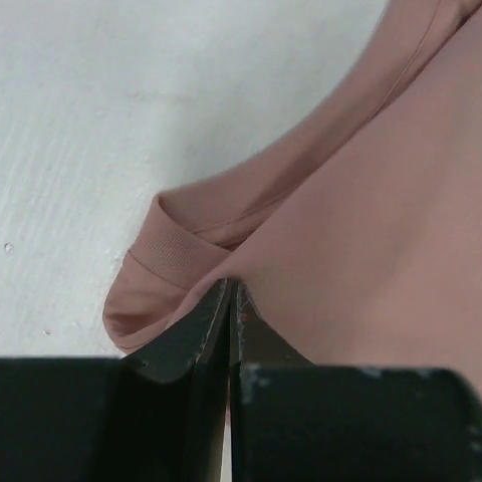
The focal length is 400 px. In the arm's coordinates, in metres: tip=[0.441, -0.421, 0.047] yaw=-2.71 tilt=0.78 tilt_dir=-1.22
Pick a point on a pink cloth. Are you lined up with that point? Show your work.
Pink cloth: at (395, 235)
Where the gripper would land if lowered straight down: (230, 282)
Offset right in the picture ≈ 0.066 m
Offset up in the picture ≈ 0.020 m
Picture right, in the arm's axes = (cos(yaw), sin(yaw)) = (cos(-2.71), sin(-2.71)) = (-0.908, -0.418)
Picture up, in the arm's axes = (-sin(yaw), cos(yaw)) = (0.418, -0.908)
Move = offset right × picture right + offset up × picture up = 0.066 × (-0.908, -0.418) + 0.020 × (0.418, -0.908) = (-0.052, -0.046) m
Goal = tip + move = (0.441, -0.421) + (-0.052, -0.046) = (0.389, -0.467) m
Length of the move = √((-0.052)² + (-0.046)²) = 0.069 m
Lined up (within 0.02 m)? 0.069 ≥ 0.02, so no
